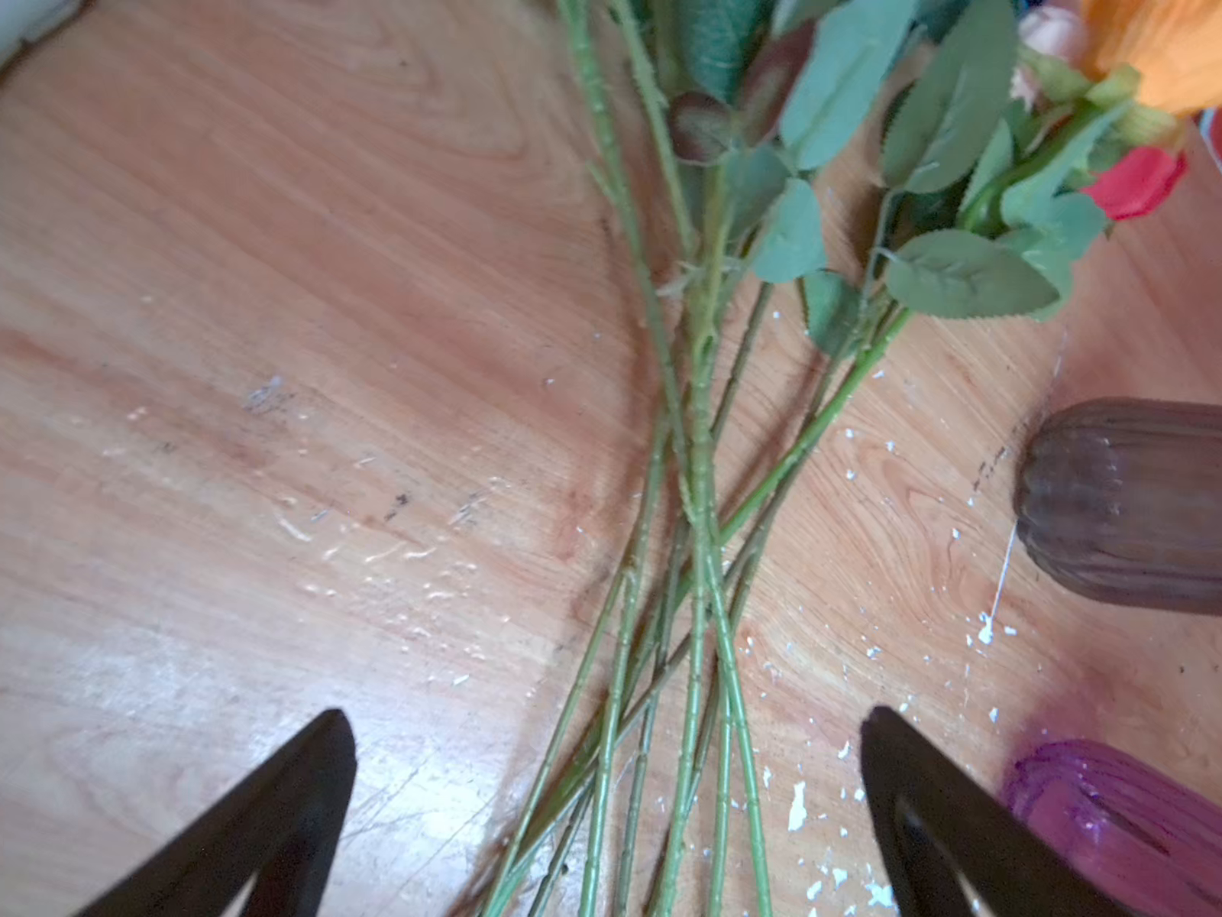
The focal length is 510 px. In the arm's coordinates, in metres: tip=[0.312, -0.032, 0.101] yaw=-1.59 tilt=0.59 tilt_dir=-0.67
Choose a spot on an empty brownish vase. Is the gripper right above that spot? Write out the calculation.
Empty brownish vase: pixel (1166, 509)
Where the gripper would land: (498, 597)
Error right in the picture ≈ 0.284 m
Error up in the picture ≈ 0.020 m
Picture right, in the arm's axes = (cos(yaw), sin(yaw)) = (cos(-1.59), sin(-1.59)) = (-0.019, -1.000)
Picture up, in the arm's axes = (-sin(yaw), cos(yaw)) = (1.000, -0.019)
Move = error right * picture right + error up * picture up = 0.284 * (-0.019, -1.000) + 0.020 * (1.000, -0.019) = (0.015, -0.284) m
Target = tip + move = (0.312, -0.032) + (0.015, -0.284) = (0.327, -0.316) m
Length of the move = sqrt(0.015^2 + (-0.284)^2) = 0.284 m
Lined up (within 0.02 m)? 0.284 >= 0.02, so no
